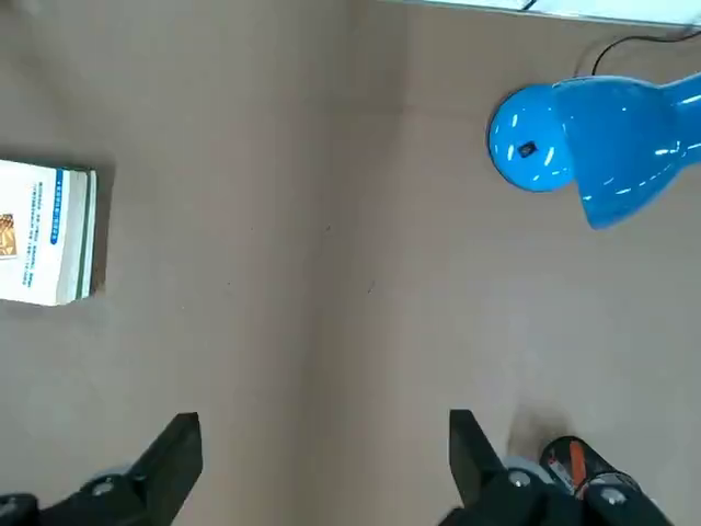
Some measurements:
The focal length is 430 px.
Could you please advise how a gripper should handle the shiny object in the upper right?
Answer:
Grip gently; its glossy surface may slip.
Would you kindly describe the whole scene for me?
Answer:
The camera looks down on a plain brownish surface with two black gripper fingers at the bottom edge. A white item with blue print and a small picture is at the left, and a glossy blue, curved object is at the upper right. A dark cylindrical item with an orange-red mark is partly hidden behind the right finger, and a dark cable runs near the top right corner.
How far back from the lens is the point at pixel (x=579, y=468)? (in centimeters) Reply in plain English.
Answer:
Maybe 55.3 cm.
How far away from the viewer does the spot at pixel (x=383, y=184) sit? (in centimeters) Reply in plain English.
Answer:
The spot at pixel (x=383, y=184) sits about 57.0 cm away.
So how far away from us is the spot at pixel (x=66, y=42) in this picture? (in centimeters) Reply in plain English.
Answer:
It's about 54.3 cm away.
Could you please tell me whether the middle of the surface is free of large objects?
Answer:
Yes, the middle of the surface is clear.
